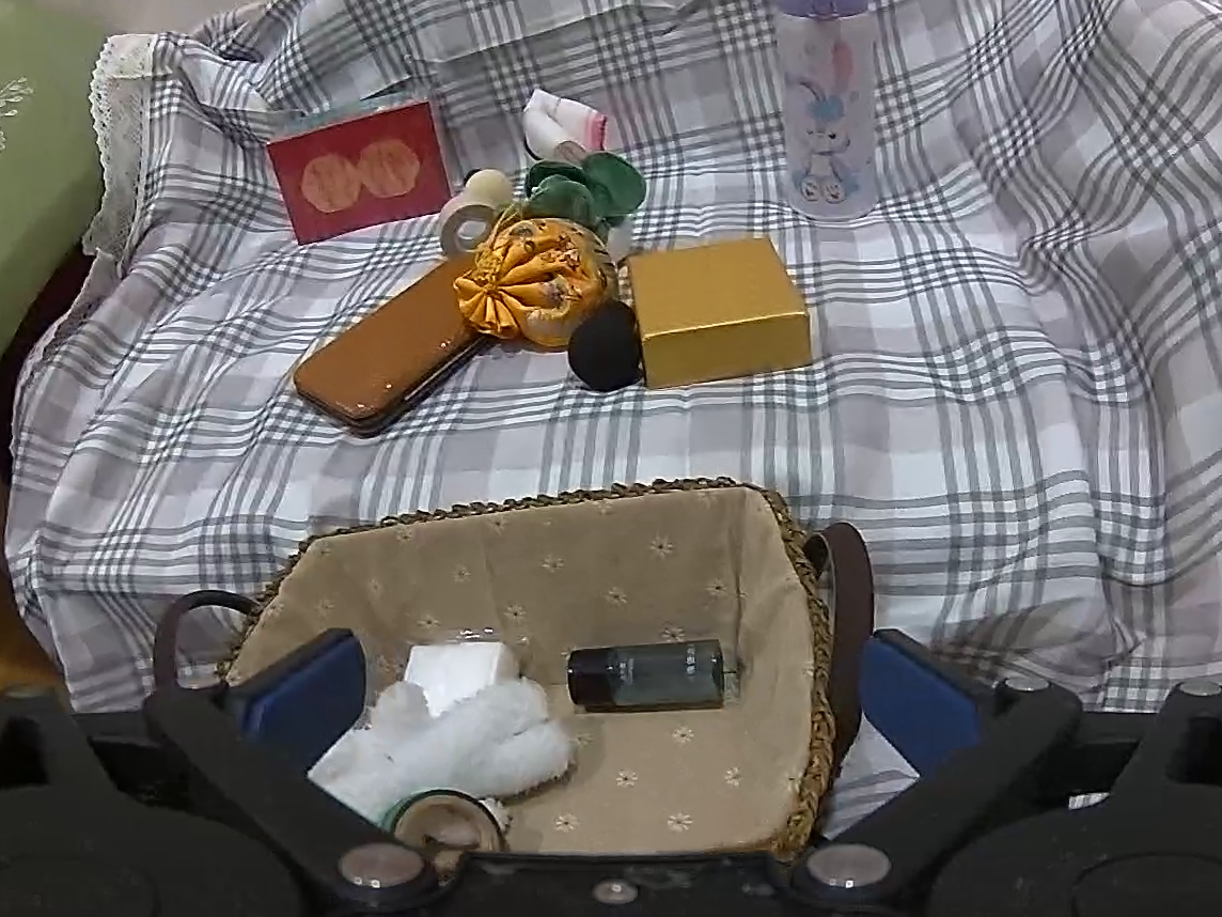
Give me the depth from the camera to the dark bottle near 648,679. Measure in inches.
13.5 inches.
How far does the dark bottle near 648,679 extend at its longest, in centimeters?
7.2 centimeters.
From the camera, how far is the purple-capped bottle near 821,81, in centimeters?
45.1 centimeters.
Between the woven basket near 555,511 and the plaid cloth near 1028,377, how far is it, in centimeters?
22.9 centimeters.
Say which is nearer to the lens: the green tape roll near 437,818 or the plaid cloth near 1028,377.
The green tape roll.
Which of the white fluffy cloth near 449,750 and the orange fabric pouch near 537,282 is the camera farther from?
The orange fabric pouch.
